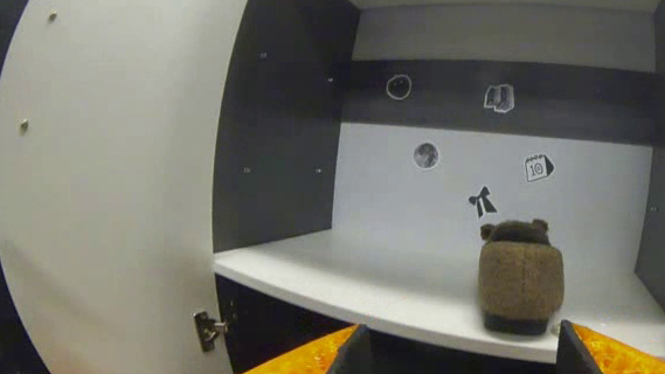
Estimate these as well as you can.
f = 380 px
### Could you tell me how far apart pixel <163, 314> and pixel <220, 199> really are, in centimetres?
16 centimetres

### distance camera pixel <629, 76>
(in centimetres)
36 centimetres

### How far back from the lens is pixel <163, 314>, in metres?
0.36 metres

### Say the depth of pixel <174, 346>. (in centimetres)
36 centimetres

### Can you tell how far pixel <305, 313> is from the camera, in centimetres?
57 centimetres

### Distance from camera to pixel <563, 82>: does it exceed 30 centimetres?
yes

